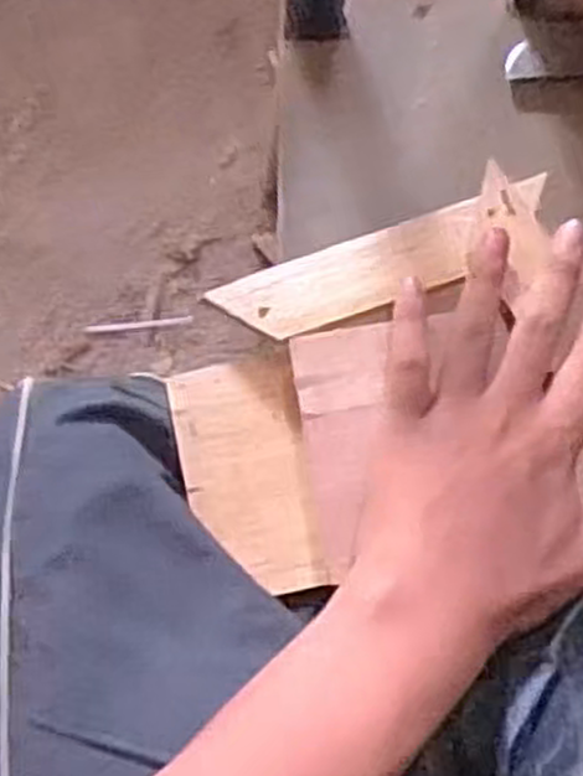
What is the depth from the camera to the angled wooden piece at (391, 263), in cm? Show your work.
Opposite edges: (204, 301), (546, 181)
True span across the line of sight ≈ 16.6 cm
Span in pixels = sqrt((546 - 204)^2 + (301 - 181)^2) = 362 px
Focal length ≈ 990 px
Distance = focal length * true span / span in pixels = 990 * 16.6 / 362 = 45.4 cm
